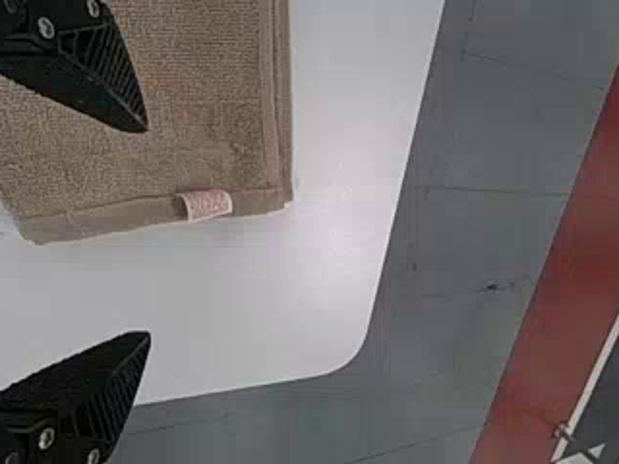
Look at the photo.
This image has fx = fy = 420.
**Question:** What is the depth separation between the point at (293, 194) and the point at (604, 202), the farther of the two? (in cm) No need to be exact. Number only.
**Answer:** 160

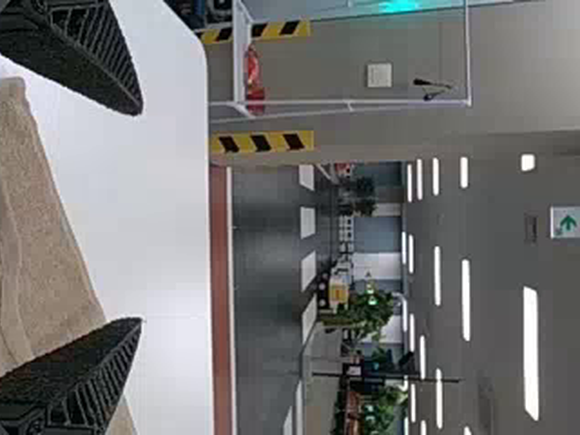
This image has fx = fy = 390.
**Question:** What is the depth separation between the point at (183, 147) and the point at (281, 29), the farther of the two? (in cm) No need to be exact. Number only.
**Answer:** 168

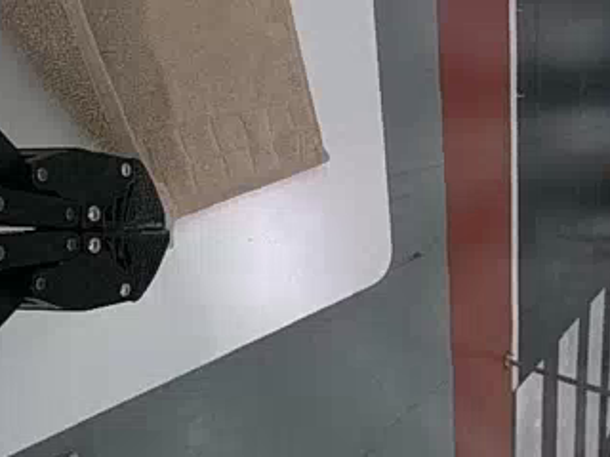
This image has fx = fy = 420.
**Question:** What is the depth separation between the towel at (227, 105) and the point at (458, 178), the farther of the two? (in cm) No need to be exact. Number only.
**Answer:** 191

